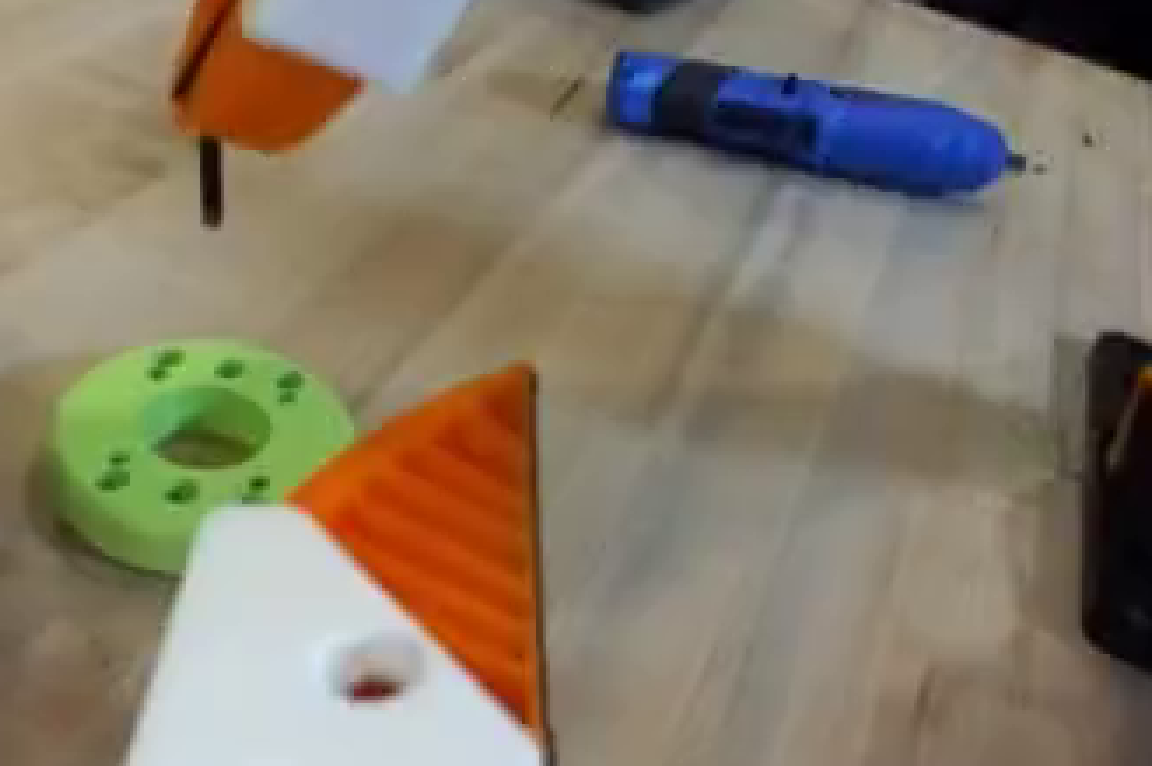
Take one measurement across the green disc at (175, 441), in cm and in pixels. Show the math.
Actual size ≈ 8.8 cm
Edge pixels: (64, 520), (290, 360)
Size in the image = sqrt((290 - 64)^2 + (520 - 360)^2) = 277 px
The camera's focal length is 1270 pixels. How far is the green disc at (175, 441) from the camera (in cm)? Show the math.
Depth = focal length * actual size / size in the image = 1270 * 8.8 / 277 = 40.3 cm
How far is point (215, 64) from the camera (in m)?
0.249
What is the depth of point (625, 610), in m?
0.388
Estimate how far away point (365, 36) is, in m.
0.222
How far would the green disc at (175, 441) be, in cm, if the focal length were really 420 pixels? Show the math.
Depth = focal length * actual size / size in the image = 420 * 8.8 / 277 = 13.3 cm
